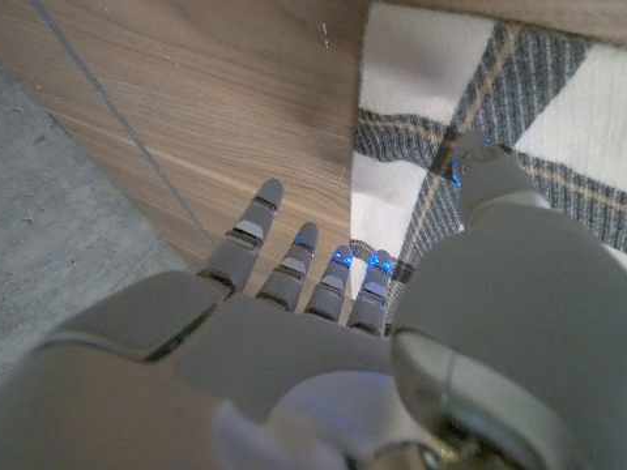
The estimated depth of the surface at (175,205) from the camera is 56 cm.
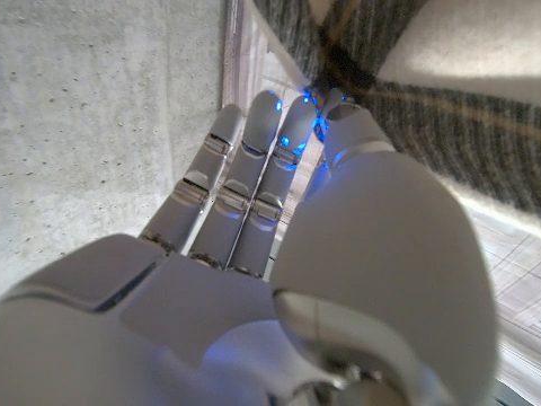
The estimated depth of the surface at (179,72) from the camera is 70 cm.
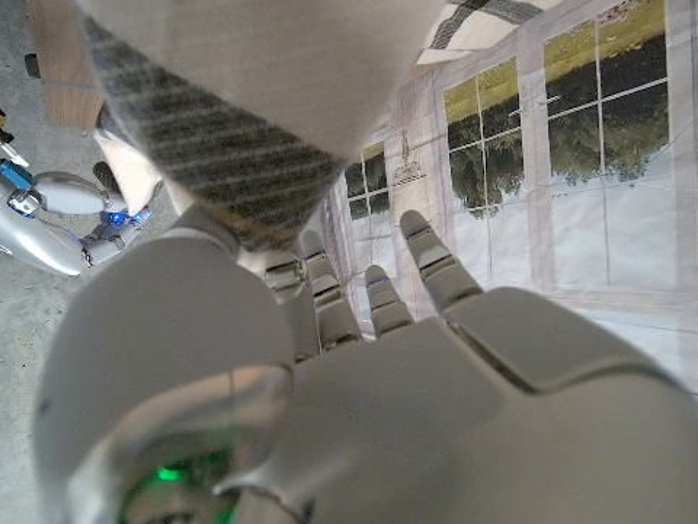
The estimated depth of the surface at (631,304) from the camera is 59 cm.
